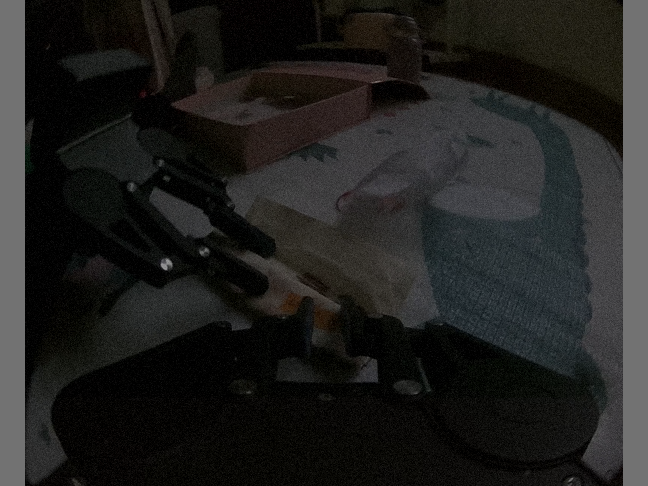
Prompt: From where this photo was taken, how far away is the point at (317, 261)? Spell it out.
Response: eight inches

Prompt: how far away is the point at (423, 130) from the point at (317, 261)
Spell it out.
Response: twelve inches

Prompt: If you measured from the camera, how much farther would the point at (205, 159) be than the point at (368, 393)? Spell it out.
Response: thirteen inches

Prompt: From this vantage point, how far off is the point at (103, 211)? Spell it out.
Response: five inches

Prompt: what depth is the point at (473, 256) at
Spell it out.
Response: eight inches

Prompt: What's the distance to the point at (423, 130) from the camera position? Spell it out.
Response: fifteen inches

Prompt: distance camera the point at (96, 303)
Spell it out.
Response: eight inches

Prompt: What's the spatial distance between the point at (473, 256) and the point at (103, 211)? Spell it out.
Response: ten inches

